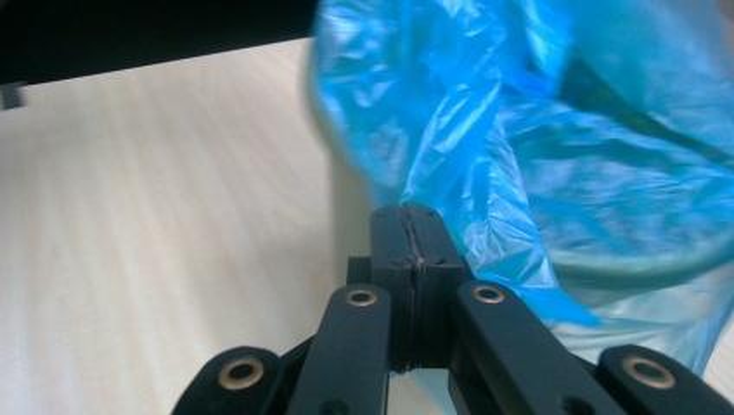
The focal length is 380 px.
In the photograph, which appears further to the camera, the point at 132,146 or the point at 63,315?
the point at 132,146

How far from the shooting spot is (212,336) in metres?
0.286

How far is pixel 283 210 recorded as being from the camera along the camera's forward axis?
36.6cm

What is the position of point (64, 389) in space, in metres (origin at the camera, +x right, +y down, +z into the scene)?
(-0.205, 0.124, 0.254)

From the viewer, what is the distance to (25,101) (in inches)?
16.18

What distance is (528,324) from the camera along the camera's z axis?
6.2 centimetres

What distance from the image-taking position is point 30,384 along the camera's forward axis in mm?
254

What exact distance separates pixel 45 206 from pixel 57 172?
0.140 feet

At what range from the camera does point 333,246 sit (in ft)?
1.133

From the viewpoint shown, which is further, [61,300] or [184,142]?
[184,142]

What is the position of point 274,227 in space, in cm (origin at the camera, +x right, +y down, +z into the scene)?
(-8.6, 1.9, 35.2)

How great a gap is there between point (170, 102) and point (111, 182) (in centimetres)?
12.7

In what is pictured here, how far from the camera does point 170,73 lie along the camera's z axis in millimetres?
474

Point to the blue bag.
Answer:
(520, 130)

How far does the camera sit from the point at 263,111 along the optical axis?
1.484 feet

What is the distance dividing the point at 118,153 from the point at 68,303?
6.45 inches

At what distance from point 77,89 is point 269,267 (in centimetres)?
33.2

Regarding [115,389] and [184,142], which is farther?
[184,142]
